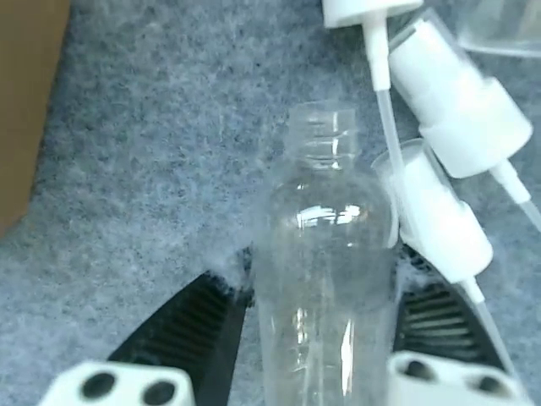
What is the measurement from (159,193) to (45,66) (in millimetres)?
44

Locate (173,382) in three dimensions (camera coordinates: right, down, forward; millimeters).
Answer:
(-18, 34, 73)

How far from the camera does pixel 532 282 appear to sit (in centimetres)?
12.3

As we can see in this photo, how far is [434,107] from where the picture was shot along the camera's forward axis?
9.5 centimetres

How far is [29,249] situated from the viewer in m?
0.13

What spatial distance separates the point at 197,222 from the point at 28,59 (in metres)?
0.06

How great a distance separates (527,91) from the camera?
0.315ft

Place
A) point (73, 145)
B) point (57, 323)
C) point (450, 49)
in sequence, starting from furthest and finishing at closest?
point (57, 323), point (73, 145), point (450, 49)

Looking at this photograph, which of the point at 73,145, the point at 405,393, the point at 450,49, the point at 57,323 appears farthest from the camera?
the point at 57,323

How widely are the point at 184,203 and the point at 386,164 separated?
6.1 centimetres

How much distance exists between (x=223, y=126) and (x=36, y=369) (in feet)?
0.45

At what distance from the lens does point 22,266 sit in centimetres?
13.5

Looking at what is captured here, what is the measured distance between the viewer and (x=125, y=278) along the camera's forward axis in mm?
135

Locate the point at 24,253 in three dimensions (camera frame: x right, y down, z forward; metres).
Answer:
(-0.085, 0.018, 0.132)

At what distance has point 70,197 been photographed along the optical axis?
12.0 cm

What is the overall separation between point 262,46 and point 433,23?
0.133 feet

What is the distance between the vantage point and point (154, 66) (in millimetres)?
99

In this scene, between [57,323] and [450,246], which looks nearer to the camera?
[450,246]

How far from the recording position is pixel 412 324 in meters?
0.09

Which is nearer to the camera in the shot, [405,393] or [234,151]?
[405,393]

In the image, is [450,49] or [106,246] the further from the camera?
[106,246]

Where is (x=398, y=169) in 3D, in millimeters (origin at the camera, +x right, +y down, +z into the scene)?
(35, -9, 105)

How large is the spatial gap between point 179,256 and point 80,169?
0.04 meters
